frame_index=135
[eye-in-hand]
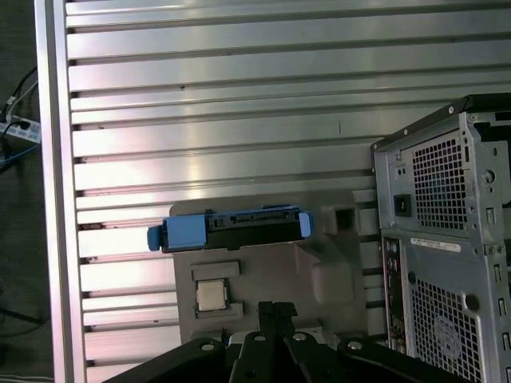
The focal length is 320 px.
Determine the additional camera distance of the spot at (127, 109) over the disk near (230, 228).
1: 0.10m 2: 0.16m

2: 0.16m

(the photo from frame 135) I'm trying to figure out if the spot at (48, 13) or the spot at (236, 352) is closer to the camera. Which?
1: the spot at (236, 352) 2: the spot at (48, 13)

1: the spot at (236, 352)

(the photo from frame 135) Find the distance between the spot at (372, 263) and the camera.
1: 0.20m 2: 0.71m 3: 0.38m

3: 0.38m

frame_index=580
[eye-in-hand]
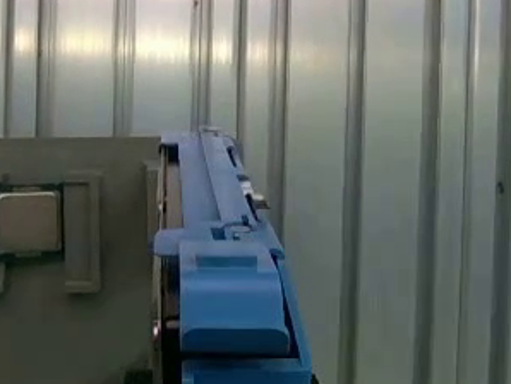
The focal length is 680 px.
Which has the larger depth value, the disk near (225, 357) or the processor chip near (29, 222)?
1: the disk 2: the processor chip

2: the processor chip

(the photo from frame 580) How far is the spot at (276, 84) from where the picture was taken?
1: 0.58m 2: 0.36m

2: 0.36m

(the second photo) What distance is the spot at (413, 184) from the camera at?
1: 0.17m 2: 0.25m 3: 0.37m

3: 0.37m

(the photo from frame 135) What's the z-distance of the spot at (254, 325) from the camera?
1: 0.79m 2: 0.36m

2: 0.36m

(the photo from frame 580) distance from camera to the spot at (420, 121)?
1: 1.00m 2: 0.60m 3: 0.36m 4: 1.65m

3: 0.36m

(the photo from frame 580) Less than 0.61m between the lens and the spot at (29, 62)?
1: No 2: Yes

2: Yes

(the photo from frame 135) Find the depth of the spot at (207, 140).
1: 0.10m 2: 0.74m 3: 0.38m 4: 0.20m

3: 0.38m

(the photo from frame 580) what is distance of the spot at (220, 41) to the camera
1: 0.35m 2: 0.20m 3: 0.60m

1: 0.35m

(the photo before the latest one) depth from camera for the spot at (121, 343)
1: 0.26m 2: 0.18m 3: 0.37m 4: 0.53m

3: 0.37m

